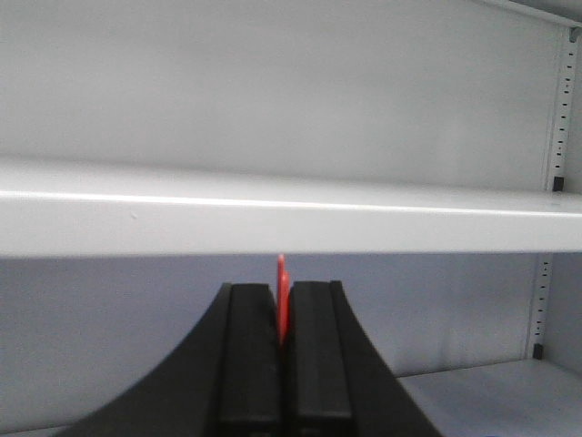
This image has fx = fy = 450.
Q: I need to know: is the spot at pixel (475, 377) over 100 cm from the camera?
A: no
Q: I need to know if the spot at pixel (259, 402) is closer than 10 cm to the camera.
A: yes
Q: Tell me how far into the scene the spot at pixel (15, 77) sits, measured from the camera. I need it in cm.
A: Somewhere near 41.7 cm.
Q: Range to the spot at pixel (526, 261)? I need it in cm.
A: 71.1 cm, roughly.
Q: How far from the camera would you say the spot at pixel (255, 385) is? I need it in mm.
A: I'd estimate 78 mm.
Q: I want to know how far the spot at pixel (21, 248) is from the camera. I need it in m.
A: It's roughly 0.124 m from the lens.
